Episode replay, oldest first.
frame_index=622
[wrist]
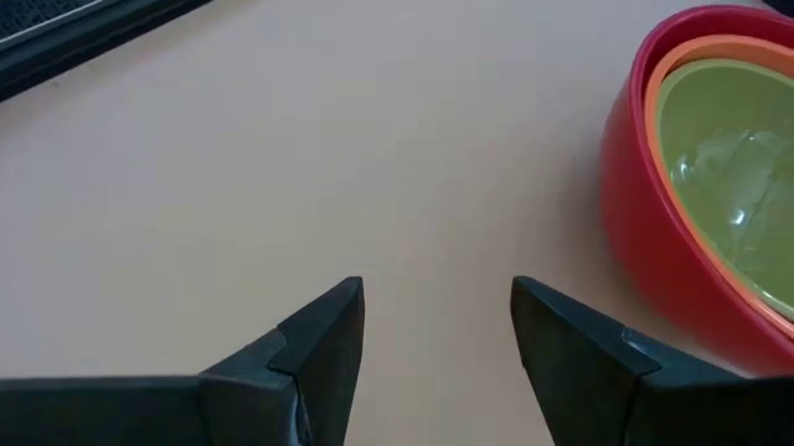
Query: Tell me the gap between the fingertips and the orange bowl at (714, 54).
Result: Close to 0.312 m.
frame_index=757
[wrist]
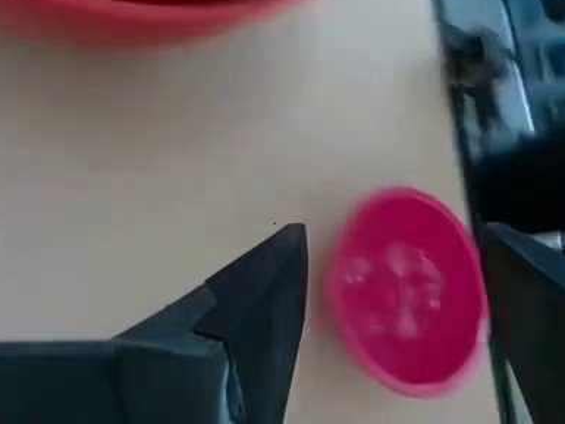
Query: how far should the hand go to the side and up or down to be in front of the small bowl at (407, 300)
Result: 0.026 m to the right and 0.133 m down in the gripper's frame.
